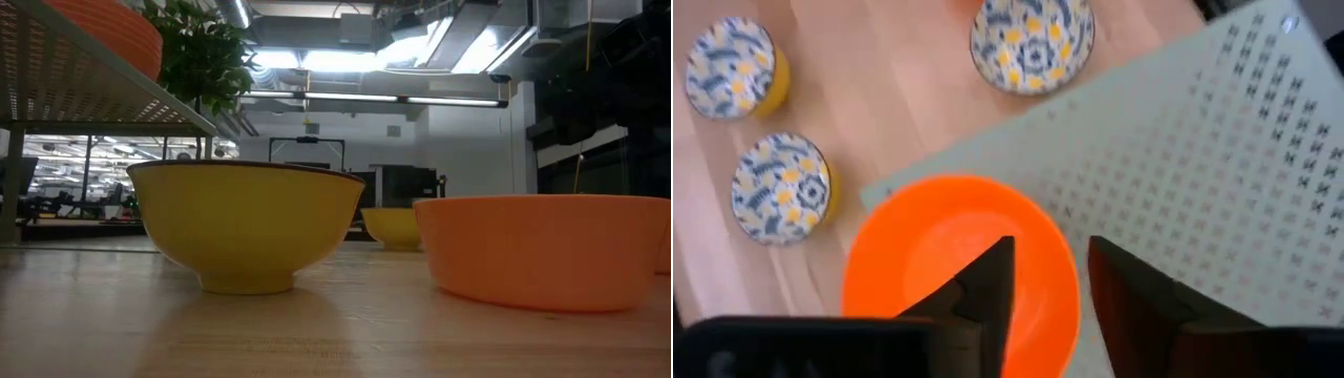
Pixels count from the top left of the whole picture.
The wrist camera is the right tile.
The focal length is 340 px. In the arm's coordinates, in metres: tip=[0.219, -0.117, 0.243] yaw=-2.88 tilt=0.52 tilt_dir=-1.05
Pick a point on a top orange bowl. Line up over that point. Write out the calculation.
Top orange bowl: pixel (936, 257)
Going straight down, the gripper lands at: (1050, 249)
Gap right in the image ≈ -0.067 m
Gap up in the image ≈ -0.005 m
Image right, in the arm's axes = (cos(yaw), sin(yaw)) = (cos(-2.88), sin(-2.88)) = (-0.966, -0.259)
Image up, in the arm's axes = (-sin(yaw), cos(yaw)) = (0.259, -0.966)
Move = gap right × image right + gap up × image up = -0.067 × (-0.966, -0.259) + (-0.005) × (0.259, -0.966) = (0.063, 0.022) m
New position = tip + move = (0.219, -0.117) + (0.063, 0.022) = (0.282, -0.095) m
Length of the move = √(0.063² + 0.022²) = 0.067 m
Lined up before the move (within 0.02 m)? 0.067 ≥ 0.02, so no
